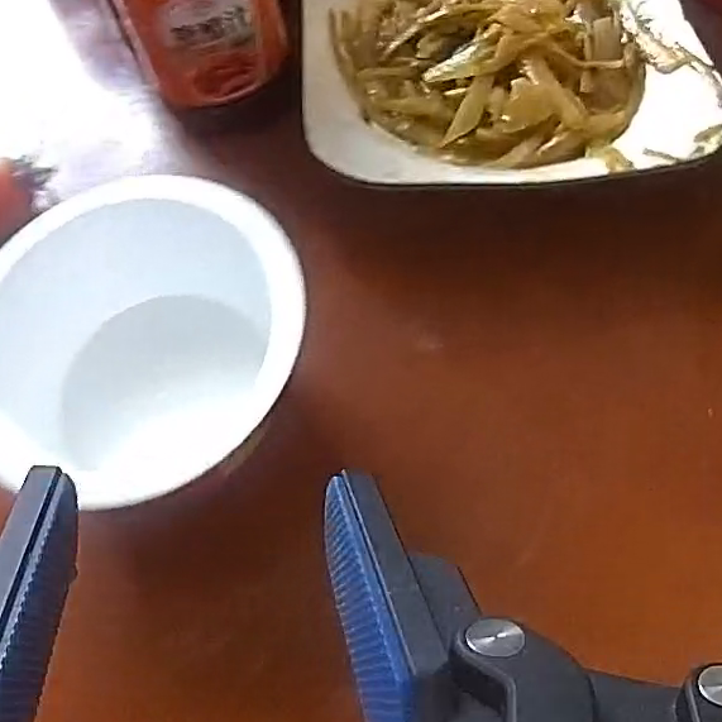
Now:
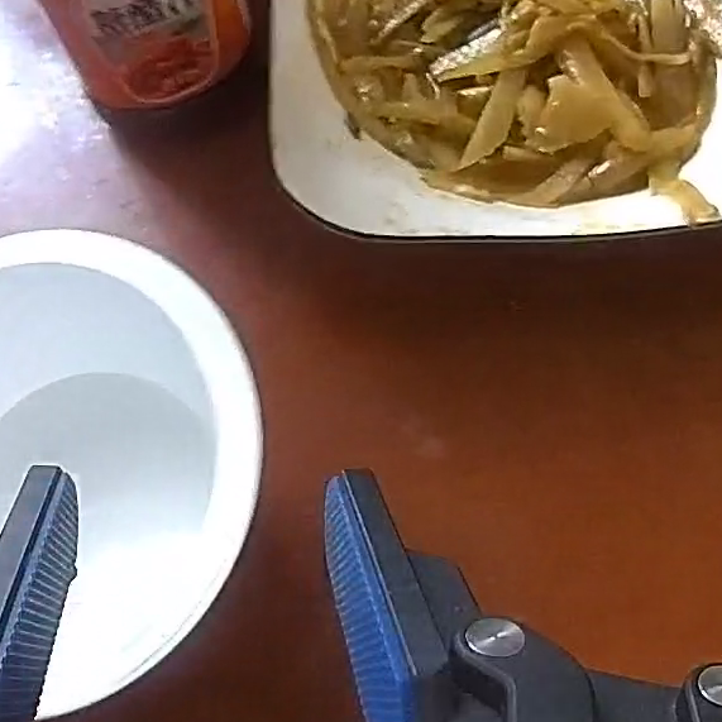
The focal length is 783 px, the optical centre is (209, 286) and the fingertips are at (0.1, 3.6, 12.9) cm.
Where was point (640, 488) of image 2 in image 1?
[588, 369]
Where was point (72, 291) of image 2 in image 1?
[160, 224]
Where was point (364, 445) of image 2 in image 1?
[376, 346]
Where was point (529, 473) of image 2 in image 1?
[502, 359]
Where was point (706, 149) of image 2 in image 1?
[633, 129]
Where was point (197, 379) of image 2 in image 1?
[256, 270]
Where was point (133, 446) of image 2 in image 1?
[197, 349]
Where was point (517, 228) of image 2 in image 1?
[490, 179]
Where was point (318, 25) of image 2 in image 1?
[337, 45]
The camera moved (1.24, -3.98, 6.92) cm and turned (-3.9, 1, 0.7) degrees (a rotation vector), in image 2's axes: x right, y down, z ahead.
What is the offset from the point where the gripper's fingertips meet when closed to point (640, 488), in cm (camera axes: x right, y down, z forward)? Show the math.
Match in image 1: (588, 369)
Lens distortion: too large to triangulate
Depth ≈ 16.7 cm
Right of the camera ≈ 10.6 cm
Down from the camera ≈ 5.0 cm
From the fingertips = (right, down, depth) - fingertips = (10.6, 5.0, 16.7) - (0.1, 3.6, 12.9) = (10.5, 1.4, 3.8) cm
If I closed now, would that point be between the fingertips? no
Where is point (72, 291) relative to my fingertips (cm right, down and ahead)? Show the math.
Match in image 1: (160, 224)
Lens distortion: small
Without the rotation = (160, 224) rotated by (3.9, -1, -0.7) degrees = (145, 171)
Parallax in y = 171 - 291 = -120 px
Pixels from centre = 171 - 286 = -115 px
Depth = (focal length * move down - pixels from centre * move ahead) / parallax = (783 * (-3.98) - (-115) * 6.92) / (-120) = (-3116.34 - (-795.8)) / (-120) = -2320.54 / (-120) = 19.3 cm
Right of the camera = (x - centre x) * depth / focal length = (72 - 209) * 19.3 / 783 = -3.4 cm
Down from the camera = (y - centre y) * depth / focal length = (291 - 286) * 19.3 / 783 = 0.1 cm
From the fingertips = (right, down, depth) - fingertips = (-3.4, 0.1, 19.3) - (0.1, 3.6, 12.9) = (-3.5, -3.5, 6.4) cm
If I closed now, would that point be between the fingertips? no
